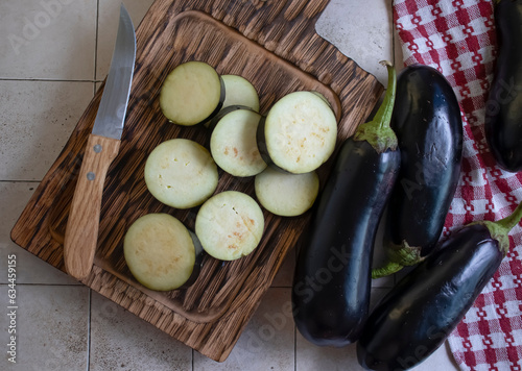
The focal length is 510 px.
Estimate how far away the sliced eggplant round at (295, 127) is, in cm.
39.7
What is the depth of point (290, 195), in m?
0.42
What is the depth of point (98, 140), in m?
0.40
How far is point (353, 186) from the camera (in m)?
0.40
